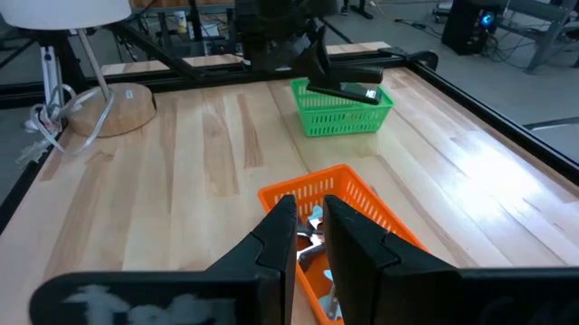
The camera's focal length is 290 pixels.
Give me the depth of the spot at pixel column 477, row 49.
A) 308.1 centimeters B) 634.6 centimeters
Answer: A
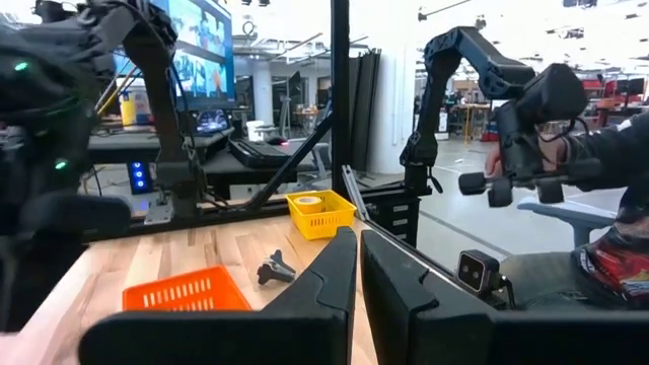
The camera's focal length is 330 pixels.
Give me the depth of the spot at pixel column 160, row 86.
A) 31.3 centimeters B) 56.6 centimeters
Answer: B
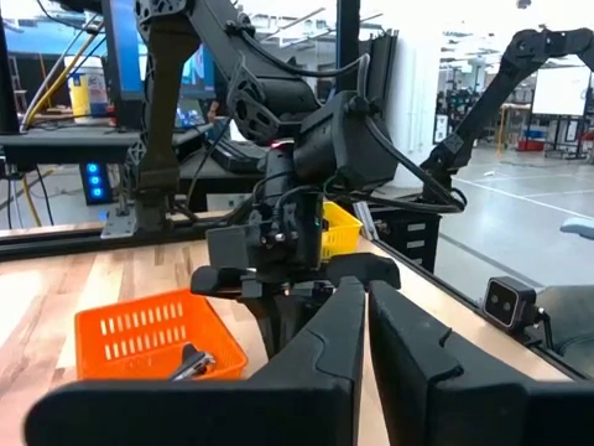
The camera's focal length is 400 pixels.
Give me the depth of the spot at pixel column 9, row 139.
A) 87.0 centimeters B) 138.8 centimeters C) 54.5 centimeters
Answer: A
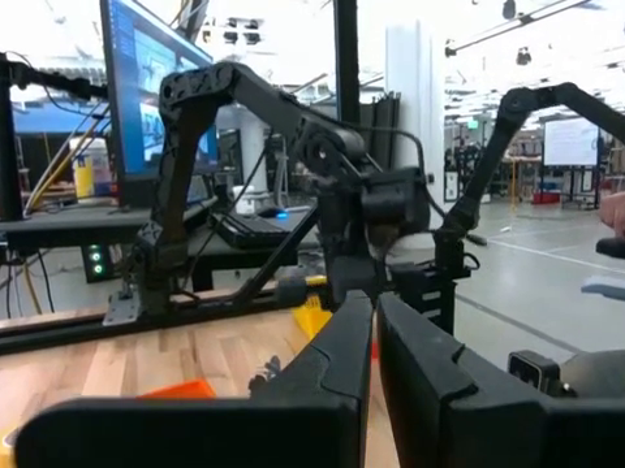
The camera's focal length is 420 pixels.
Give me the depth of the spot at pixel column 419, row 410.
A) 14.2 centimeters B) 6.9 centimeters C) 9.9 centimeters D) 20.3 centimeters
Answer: B
